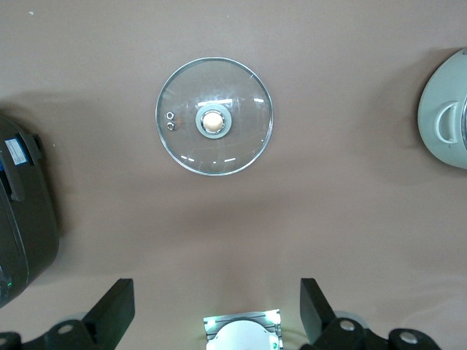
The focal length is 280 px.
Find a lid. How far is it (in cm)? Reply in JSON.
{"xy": [214, 107], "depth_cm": 57.0}
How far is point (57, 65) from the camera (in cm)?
54.4
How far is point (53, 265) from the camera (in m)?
0.661
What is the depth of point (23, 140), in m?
0.523
